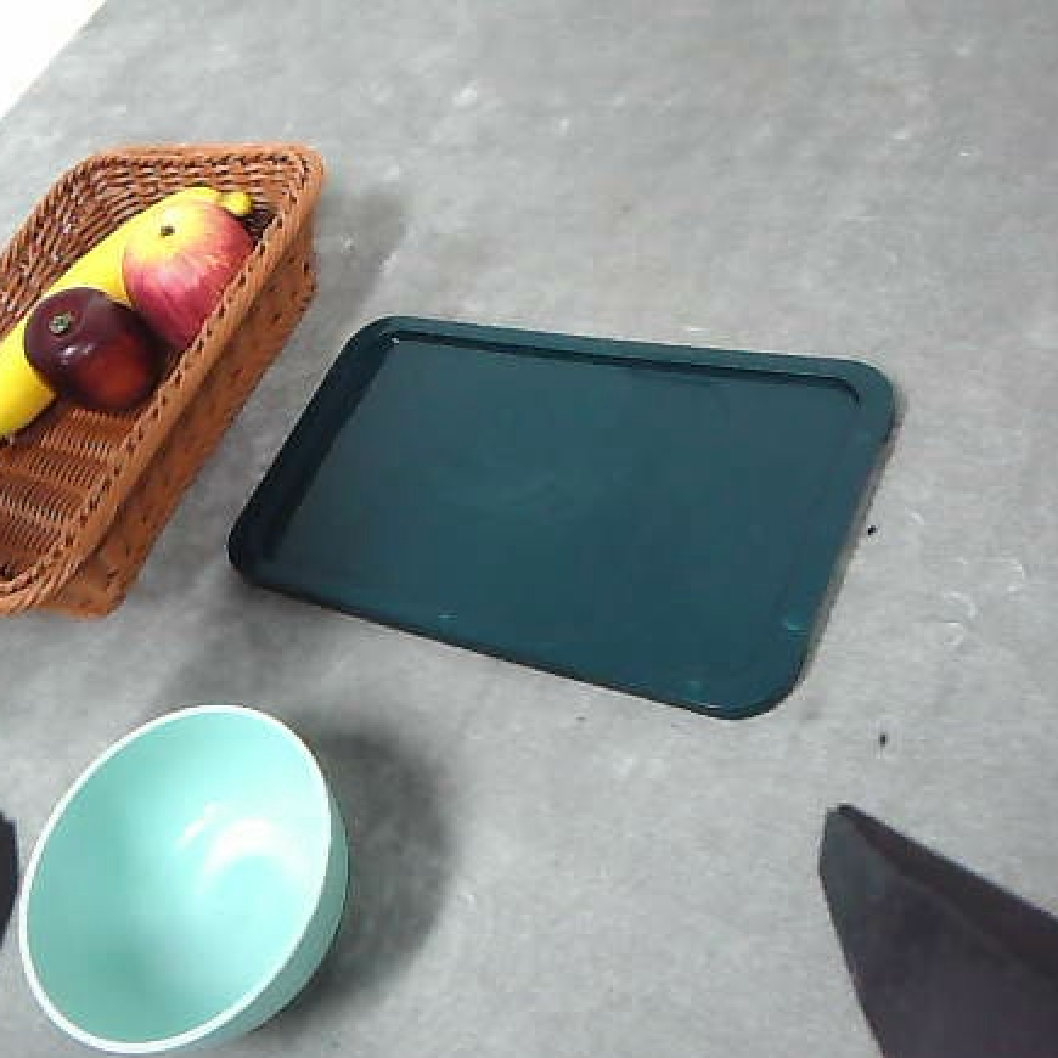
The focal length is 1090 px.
Question: Going by the picture, should the dark red apple be shifted right or left to make it more off-centre?
A. right
B. left
Answer: B

Question: Would a gripper entering from the right border of the photo reach the red-orange fruit at x=183, y=266 sooner than one entering from the left border?
A. no
B. yes
Answer: A

